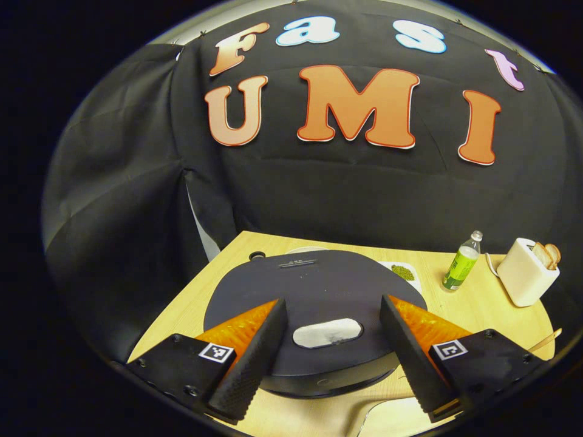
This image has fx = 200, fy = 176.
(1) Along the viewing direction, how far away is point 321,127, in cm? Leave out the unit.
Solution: 54.3
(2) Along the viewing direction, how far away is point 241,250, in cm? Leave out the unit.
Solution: 70.5
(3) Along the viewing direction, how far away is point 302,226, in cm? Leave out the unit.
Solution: 77.3
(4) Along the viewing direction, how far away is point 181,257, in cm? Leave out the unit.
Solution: 96.0
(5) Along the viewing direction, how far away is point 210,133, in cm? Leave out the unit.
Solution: 77.5
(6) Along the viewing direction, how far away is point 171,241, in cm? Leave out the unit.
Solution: 88.2
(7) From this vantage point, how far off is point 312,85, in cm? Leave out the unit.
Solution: 47.5
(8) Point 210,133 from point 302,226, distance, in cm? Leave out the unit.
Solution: 65.5
